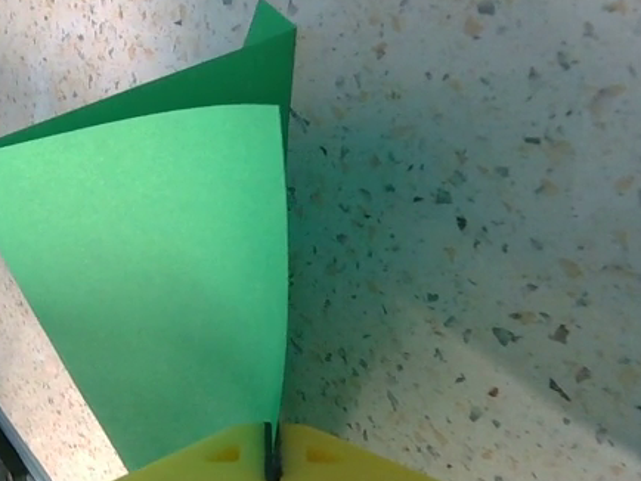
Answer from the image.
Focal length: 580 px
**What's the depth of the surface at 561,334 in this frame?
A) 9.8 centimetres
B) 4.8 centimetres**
A)

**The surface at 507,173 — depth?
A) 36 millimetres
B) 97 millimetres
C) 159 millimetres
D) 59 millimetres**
B)

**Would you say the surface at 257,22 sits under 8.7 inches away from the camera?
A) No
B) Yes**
B)

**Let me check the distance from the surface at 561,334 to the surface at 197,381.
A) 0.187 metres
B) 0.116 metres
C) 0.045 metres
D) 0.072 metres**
D)

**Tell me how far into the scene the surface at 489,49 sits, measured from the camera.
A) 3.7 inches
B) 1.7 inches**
A)

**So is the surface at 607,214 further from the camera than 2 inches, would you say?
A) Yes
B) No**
A)

